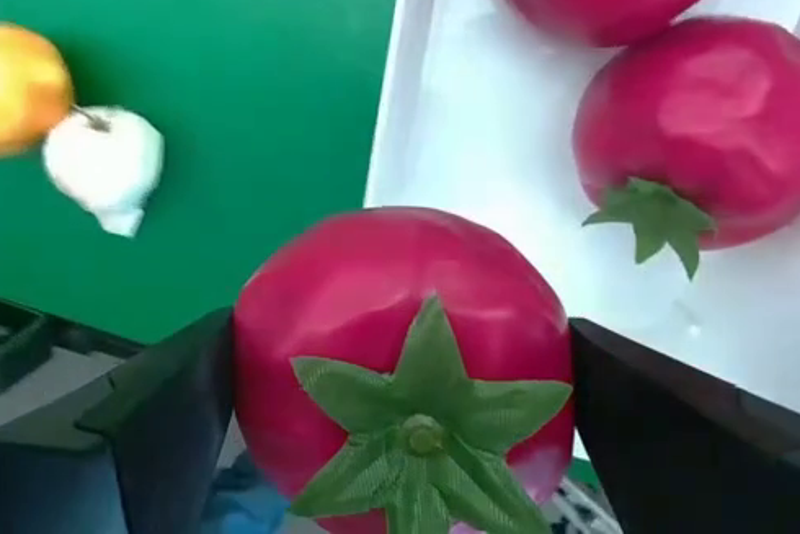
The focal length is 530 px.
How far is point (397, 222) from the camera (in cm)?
9.6
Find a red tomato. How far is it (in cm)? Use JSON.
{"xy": [328, 304], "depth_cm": 8.8}
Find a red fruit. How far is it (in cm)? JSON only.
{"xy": [706, 115], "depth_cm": 14.3}
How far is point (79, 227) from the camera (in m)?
0.274
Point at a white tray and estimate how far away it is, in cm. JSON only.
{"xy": [768, 324], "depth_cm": 18.7}
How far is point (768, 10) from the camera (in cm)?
17.8
